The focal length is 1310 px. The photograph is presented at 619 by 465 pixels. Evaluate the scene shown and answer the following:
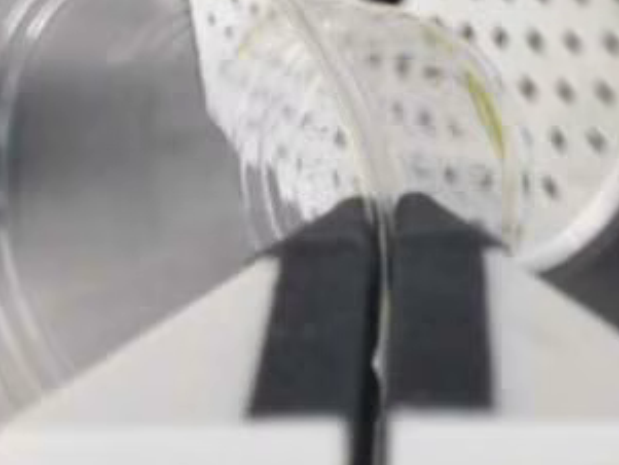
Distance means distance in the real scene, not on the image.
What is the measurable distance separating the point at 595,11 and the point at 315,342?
0.161 m

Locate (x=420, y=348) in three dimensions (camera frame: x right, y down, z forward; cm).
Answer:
(0.7, 0.7, 8.3)

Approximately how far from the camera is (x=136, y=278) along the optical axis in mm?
196

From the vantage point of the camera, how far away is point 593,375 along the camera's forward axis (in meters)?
0.078

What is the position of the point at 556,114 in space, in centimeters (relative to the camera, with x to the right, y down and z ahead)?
(4.5, -2.2, 24.0)

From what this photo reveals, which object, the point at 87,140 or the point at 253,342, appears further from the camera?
the point at 87,140

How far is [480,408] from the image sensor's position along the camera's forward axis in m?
0.074

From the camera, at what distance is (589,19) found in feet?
0.760

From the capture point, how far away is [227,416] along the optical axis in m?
0.074

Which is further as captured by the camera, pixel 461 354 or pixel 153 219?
pixel 153 219

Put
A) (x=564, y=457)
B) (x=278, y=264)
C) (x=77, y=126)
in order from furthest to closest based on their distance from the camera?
(x=77, y=126) → (x=278, y=264) → (x=564, y=457)

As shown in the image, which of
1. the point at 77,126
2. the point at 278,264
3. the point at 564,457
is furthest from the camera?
the point at 77,126

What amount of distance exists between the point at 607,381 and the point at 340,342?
0.018 metres

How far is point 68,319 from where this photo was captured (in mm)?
195

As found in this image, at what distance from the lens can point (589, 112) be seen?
0.234m

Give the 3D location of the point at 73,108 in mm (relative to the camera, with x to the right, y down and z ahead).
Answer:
(-34, -18, 192)

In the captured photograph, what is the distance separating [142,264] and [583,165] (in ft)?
0.282

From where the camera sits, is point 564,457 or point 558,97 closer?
point 564,457

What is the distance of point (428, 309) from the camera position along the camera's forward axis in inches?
3.51

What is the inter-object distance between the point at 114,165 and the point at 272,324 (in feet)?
0.367

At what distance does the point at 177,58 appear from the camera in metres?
0.188

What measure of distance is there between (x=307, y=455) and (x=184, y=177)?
0.128m
